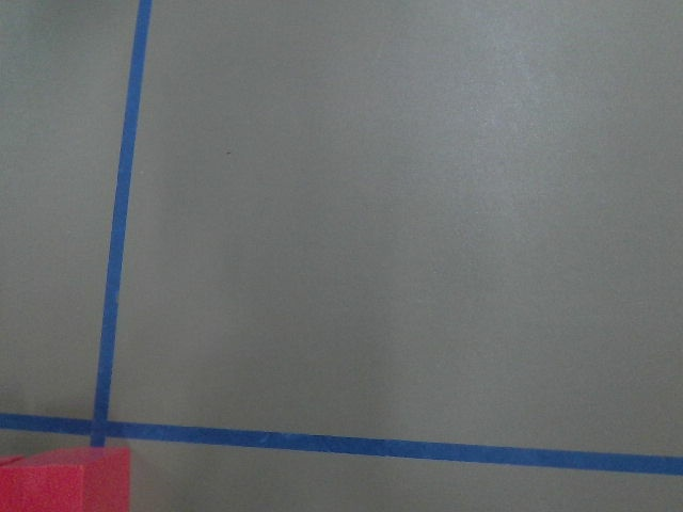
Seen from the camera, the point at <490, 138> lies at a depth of 12.7 in.
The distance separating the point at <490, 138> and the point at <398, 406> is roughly 7.2 in.
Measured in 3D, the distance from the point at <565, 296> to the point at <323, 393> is 6.3 in.
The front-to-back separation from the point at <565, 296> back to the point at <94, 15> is 2.7 in.
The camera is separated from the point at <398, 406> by 11.9 in.
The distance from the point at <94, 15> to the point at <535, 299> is 14.8 in.
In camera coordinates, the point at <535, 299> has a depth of 11.9 in.
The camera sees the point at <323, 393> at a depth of 12.1 in.
